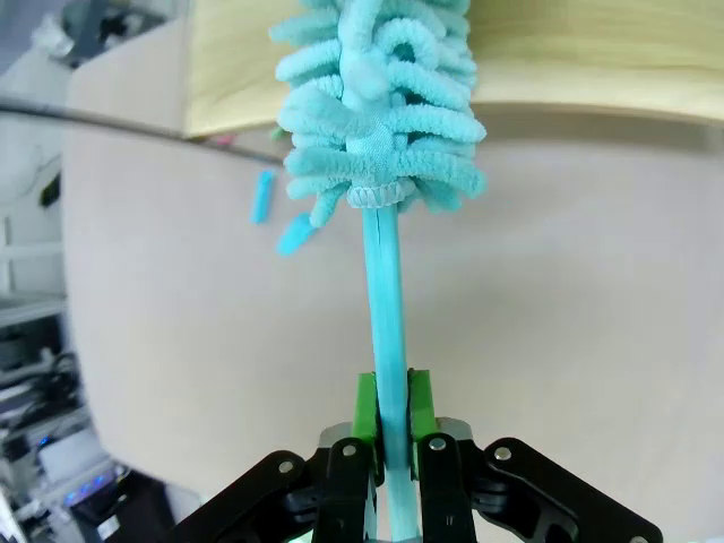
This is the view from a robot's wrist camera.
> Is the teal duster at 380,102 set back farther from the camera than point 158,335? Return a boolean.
false
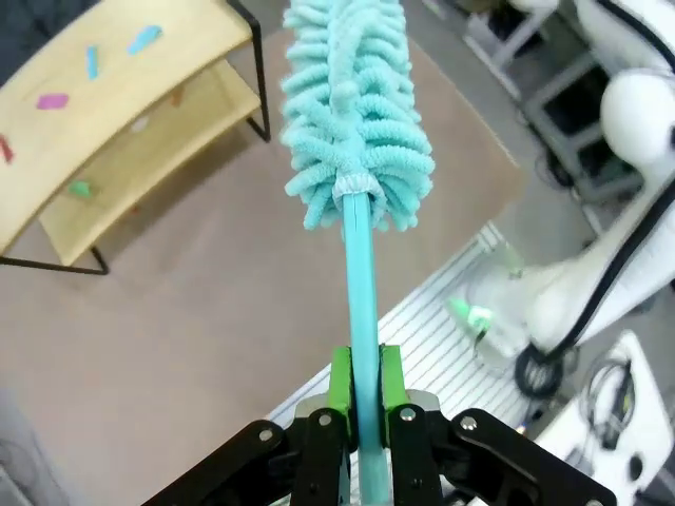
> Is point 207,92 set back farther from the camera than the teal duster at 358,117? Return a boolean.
true
